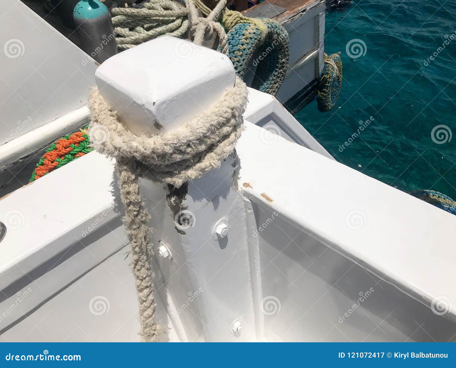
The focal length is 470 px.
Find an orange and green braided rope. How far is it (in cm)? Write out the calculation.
Pixel: (63, 153)
Edge pixels: (30, 178), (88, 135)
Apparent size = √((88 − 30)² + (178 − 135)²) = 72 px
Actual size ≈ 16.4 cm
Distance = focal length × actual size ÷ apparent size = 470 × 16.4 ÷ 72 = 107.1 cm
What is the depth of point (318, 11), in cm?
224.2
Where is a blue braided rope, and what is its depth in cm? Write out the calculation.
Pixel: (265, 54)
Edge pixels: (242, 22), (279, 86)
Apparent size = √((279 − 242)² + (86 − 22)²) = 74 px
Actual size ≈ 29.2 cm
Distance = focal length × actual size ÷ apparent size = 470 × 29.2 ÷ 74 = 185.5 cm
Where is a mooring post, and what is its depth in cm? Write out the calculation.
Pixel: (195, 205)
Edge pixels: (157, 38), (221, 339)
Apparent size = √((221 − 157)² + (339 − 38)²) = 308 px
Actual size ≈ 50.6 cm
Distance = focal length × actual size ÷ apparent size = 470 × 50.6 ÷ 308 = 77.2 cm
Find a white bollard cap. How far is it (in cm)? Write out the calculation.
Pixel: (163, 82)
Edge pixels: (100, 93), (234, 72)
Apparent size = √((234 − 100)² + (93 − 72)²) = 136 px
Actual size ≈ 19.5 cm
Distance = focal length × actual size ÷ apparent size = 470 × 19.5 ÷ 136 = 67.4 cm
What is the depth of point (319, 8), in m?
2.23
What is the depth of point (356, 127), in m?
2.51
